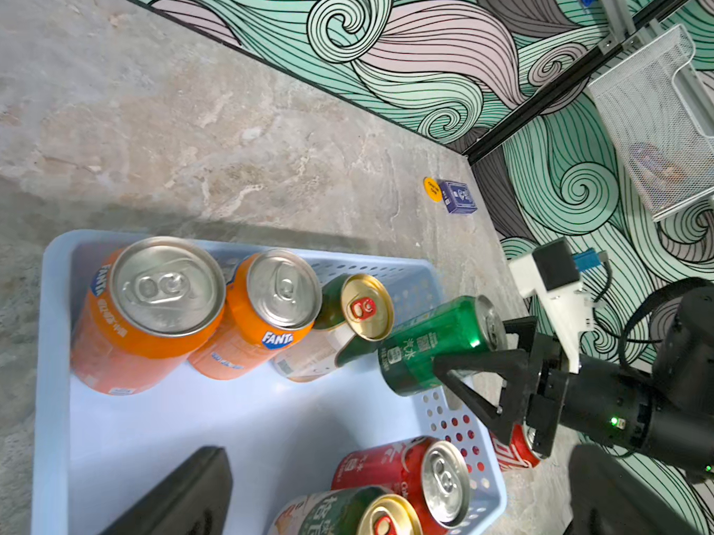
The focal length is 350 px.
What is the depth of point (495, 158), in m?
0.894
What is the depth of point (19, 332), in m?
0.225
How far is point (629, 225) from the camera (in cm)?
71.0
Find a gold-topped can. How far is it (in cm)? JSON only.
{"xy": [357, 307], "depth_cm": 27.7}
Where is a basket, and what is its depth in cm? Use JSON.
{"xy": [111, 443], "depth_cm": 23.1}
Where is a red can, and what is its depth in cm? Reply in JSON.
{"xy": [420, 467], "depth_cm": 25.8}
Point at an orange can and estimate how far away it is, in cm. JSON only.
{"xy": [149, 316], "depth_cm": 17.9}
